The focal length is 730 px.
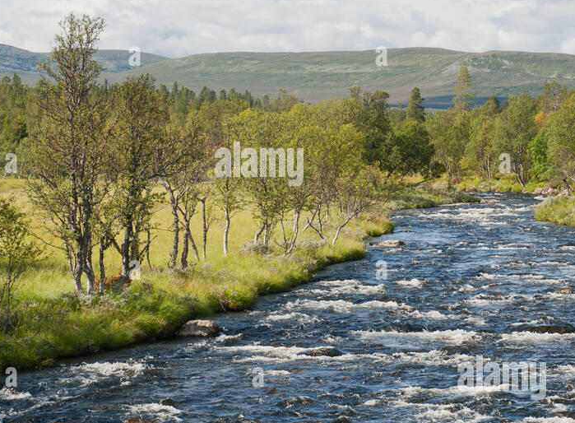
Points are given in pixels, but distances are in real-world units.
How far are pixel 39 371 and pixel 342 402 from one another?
541 inches

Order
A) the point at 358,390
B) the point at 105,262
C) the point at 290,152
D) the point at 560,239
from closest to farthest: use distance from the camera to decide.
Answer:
the point at 358,390 → the point at 105,262 → the point at 290,152 → the point at 560,239

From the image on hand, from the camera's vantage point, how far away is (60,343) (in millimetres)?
34398

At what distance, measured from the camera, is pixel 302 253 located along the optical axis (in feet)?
203

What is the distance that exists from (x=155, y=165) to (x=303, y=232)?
3485 cm

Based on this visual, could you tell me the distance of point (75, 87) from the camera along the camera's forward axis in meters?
40.1

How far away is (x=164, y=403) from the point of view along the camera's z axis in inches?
1084

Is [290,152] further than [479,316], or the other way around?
[290,152]

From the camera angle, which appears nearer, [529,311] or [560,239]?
[529,311]

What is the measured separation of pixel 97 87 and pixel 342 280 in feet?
81.5

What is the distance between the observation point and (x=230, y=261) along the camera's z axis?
5645cm

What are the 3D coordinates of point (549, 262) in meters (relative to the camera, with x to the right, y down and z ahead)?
(22.53, 4.34, 63.58)

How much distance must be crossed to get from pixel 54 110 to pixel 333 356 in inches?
806

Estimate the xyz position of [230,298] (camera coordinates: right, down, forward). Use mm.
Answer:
(-3610, 5494, 46088)

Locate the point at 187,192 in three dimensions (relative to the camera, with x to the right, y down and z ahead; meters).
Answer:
(-7.08, -1.38, 51.47)

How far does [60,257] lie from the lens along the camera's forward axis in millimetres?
54629

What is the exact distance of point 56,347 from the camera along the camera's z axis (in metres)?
34.1

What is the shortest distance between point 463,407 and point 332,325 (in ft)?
49.7

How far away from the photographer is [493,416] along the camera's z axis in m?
25.7

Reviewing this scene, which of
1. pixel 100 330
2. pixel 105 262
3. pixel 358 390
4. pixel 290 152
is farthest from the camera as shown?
pixel 290 152

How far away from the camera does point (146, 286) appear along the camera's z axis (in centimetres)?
4233

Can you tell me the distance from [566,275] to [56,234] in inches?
1489

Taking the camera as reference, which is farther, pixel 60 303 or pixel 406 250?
pixel 406 250
